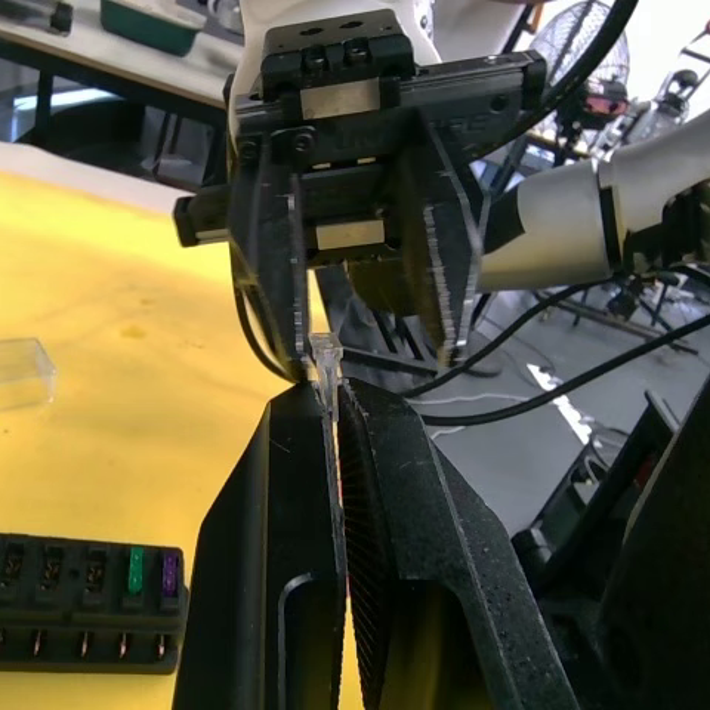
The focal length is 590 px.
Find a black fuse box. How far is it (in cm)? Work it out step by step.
Position in the image: (21, 602)
Endpoints: (50, 670), (53, 538)
Size in the image = sqrt((53 - 50)**2 + (670 - 538)**2) = 132 px
Physical size ~ 4.7 cm
Depth = focal length * physical size / size in the image = 590 * 4.7 / 132 = 21.0 cm
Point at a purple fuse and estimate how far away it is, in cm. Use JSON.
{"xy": [172, 561], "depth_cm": 23.8}
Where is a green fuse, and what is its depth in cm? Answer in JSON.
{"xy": [135, 570], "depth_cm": 22.9}
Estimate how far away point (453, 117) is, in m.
0.14
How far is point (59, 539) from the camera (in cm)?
23.3
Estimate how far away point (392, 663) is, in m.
0.06
